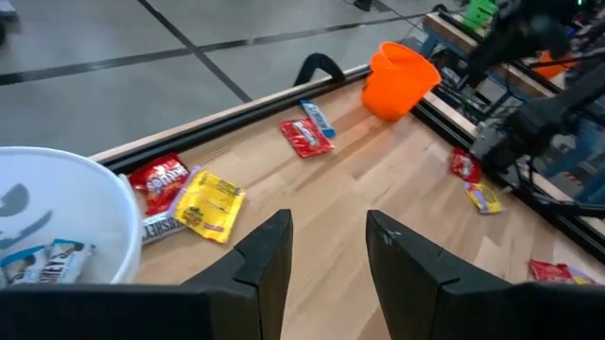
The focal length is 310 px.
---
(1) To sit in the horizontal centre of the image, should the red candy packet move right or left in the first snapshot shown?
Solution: right
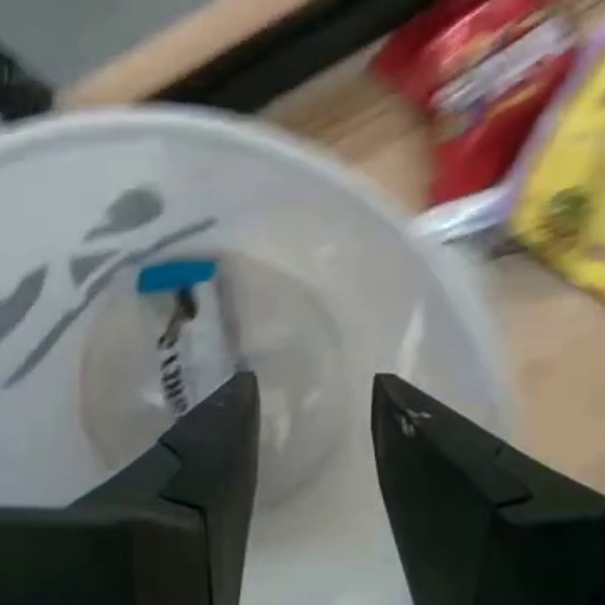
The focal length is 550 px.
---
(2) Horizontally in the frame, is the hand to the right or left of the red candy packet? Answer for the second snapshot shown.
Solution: left
